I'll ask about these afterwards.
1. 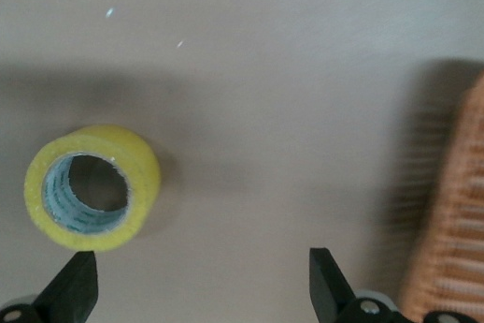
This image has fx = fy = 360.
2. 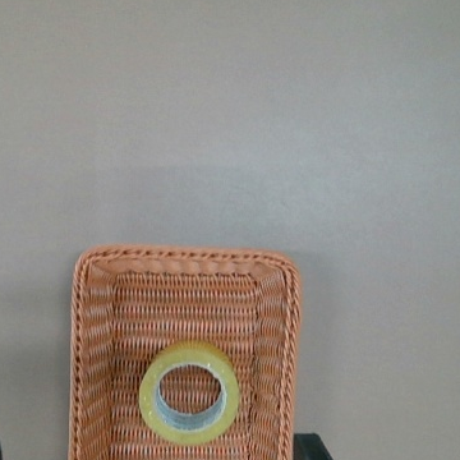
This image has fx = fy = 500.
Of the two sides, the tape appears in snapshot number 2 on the left.
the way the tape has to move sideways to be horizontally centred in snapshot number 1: right.
